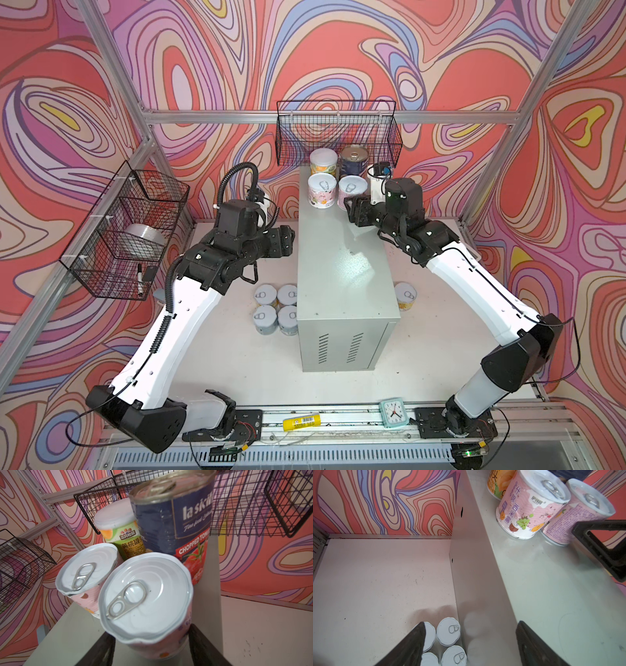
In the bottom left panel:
TCP delta to the silvery pull-tab lid at pixel [145, 599]:
0 centimetres to the left, 3 centimetres up and 0 centimetres forward
